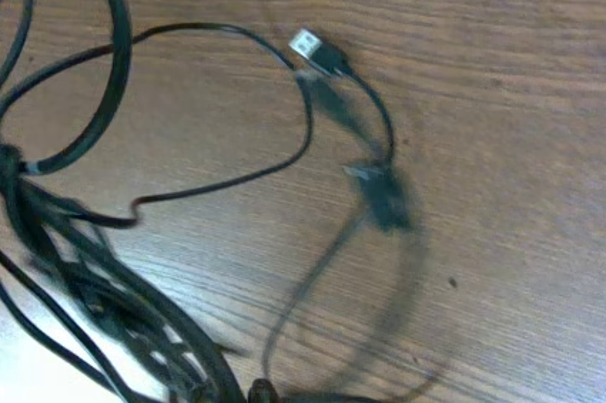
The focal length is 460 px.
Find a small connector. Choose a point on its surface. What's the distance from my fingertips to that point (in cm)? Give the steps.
Where the fingertips would meet: pixel (245, 400), depth ≈ 9.5 cm
Small connector: pixel (325, 56), depth ≈ 25.2 cm
Ahead = object depth - fingertip depth = 25.2 - 9.5 = 15.7 cm
Right of the fingertips ≈ 4.3 cm
Down from the fingertips ≈ -13.0 cm
Total distance = √(ahead² + right² + down²) = √(15.7² + 4.3² + (-13.0)²) = 20.8 cm
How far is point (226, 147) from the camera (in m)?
0.292
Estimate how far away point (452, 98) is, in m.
0.228
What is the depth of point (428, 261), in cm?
24.7
